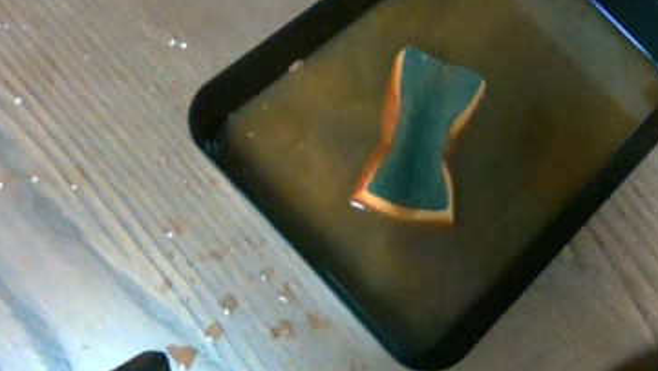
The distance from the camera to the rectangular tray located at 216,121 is 33.7 centimetres.
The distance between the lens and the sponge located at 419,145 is 31.7 centimetres.
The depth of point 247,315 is 32.3 centimetres.
